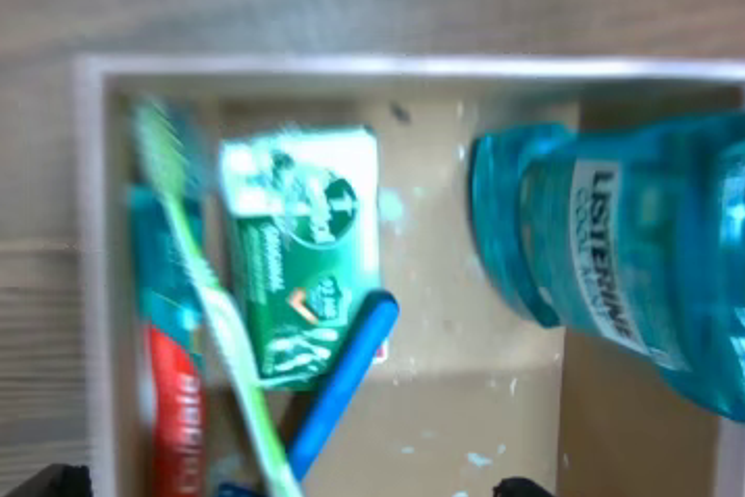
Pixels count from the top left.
- true width of the green packet at (296,171): 0.050 metres
- Euclidean distance the green toothbrush at (163,154) to the container at (500,398): 0.171 metres
- the mouthwash bottle at (656,229) z-depth: 0.161 metres
- spatial distance the green packet at (296,171) to the mouthwash bottle at (656,229): 0.108 metres
- the green packet at (296,171) maximum length: 0.090 metres
